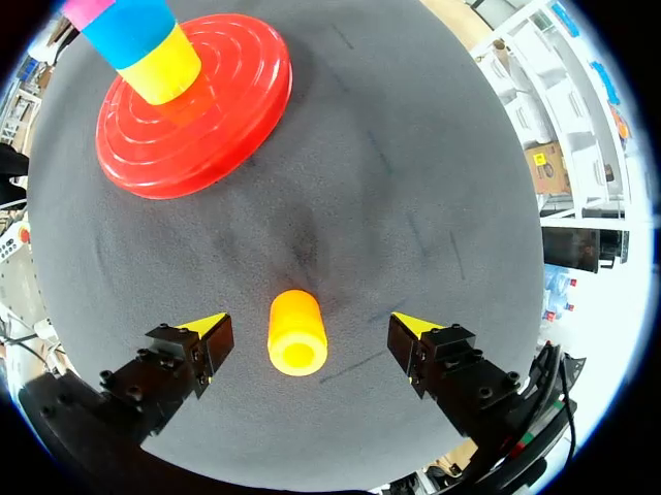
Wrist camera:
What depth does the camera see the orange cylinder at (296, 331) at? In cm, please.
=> approx. 9.0 cm
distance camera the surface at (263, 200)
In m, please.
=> approx. 0.133 m
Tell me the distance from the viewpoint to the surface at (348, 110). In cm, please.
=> approx. 13.5 cm
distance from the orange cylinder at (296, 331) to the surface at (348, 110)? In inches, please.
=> approx. 5.6 in
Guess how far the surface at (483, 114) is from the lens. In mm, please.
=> approx. 147 mm
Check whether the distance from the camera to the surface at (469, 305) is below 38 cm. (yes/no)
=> yes
